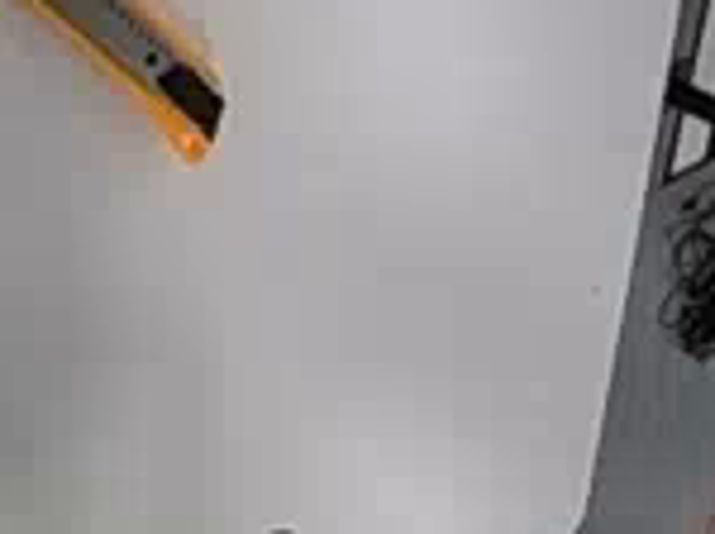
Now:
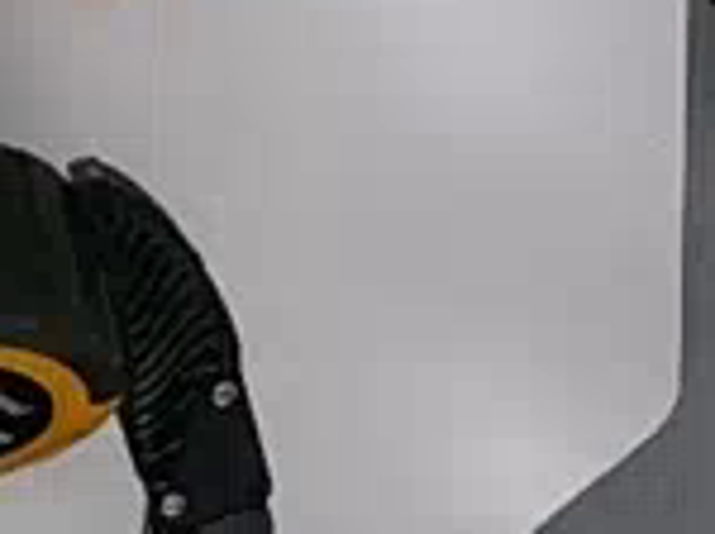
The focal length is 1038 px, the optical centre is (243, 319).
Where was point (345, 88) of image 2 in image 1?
[345, 251]
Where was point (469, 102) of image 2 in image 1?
[448, 267]
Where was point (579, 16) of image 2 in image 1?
[552, 201]
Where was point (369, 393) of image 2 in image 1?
[317, 507]
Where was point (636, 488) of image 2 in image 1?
out of view
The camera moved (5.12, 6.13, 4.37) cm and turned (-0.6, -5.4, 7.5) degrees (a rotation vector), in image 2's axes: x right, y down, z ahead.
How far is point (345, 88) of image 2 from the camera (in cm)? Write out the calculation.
Same point in image 1: (345, 251)
Lens distortion: small
Corrected for the turn = (345, 251) rotated by (0.6, 5.4, -7.5) degrees = (434, 220)
Disparity in y = 220 - 88 = 132 px
Pixels from centre = 220 - 319 = -99 px
Depth = (focal length × move down - pixels from centre × move ahead) / disparity = (1038 × 6.13 - (-99) × 4.37) / 132 = (6362.94 - (-432.63)) / 132 = 6795.57 / 132 = 51.5 cm
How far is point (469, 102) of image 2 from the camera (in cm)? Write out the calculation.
Same point in image 1: (448, 267)
Lens distortion: small
Corrected for the turn = (448, 267) rotated by (0.6, 5.4, -7.5) degrees = (542, 221)
Disparity in y = 221 - 102 = 119 px
Pixels from centre = 221 - 319 = -98 px
Depth = (focal length × move down - pixels from centre × move ahead) / disparity = (1038 × 6.13 - (-98) × 4.37) / 119 = (6362.94 - (-428.26)) / 119 = 6791.2 / 119 = 57.1 cm
